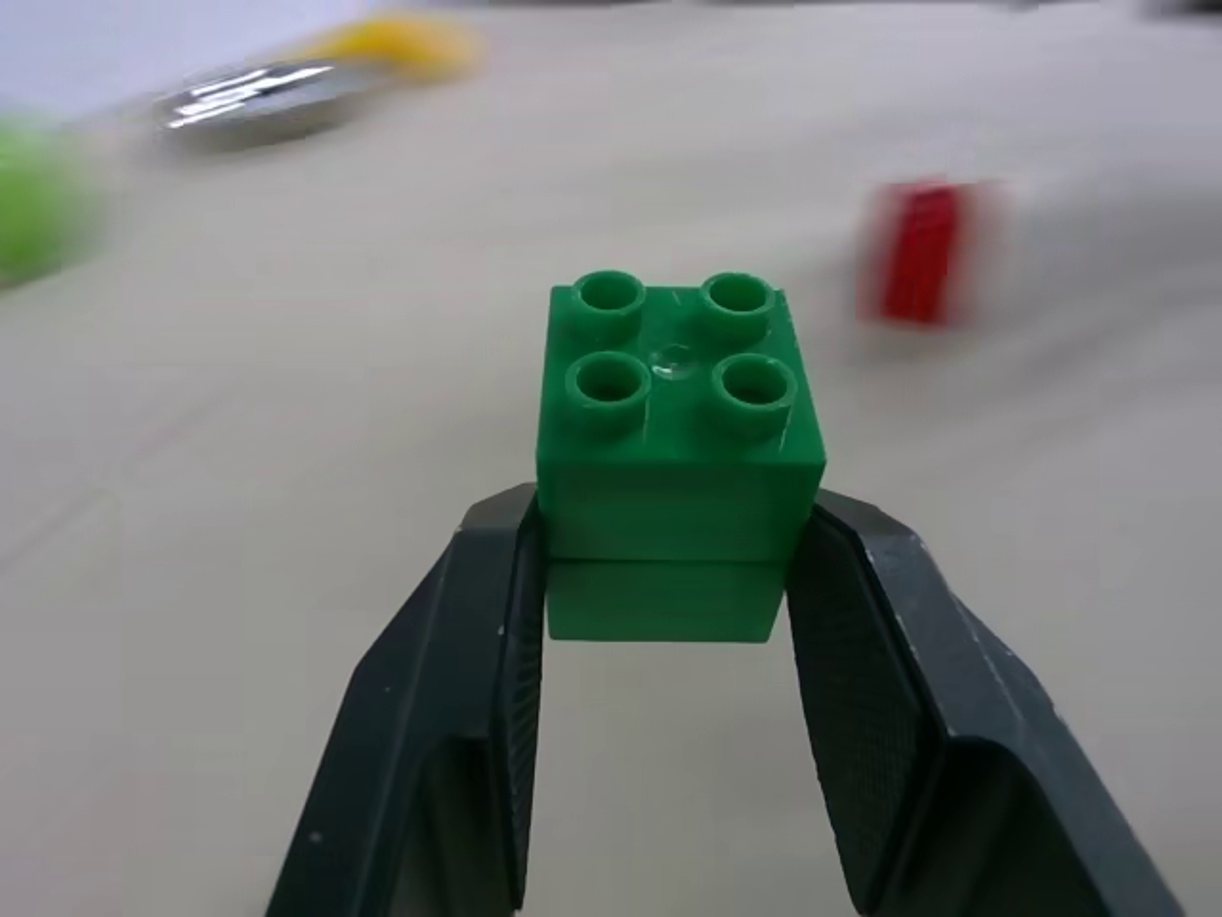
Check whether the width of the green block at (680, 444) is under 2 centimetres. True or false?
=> False
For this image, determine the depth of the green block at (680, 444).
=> Roughly 8.3 centimetres
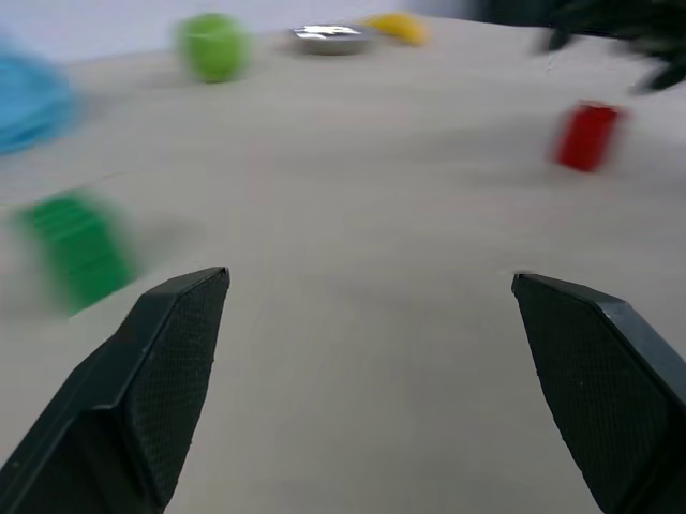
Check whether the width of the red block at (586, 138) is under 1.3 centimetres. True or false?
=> False
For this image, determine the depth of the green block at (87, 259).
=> Roughly 18.5 centimetres
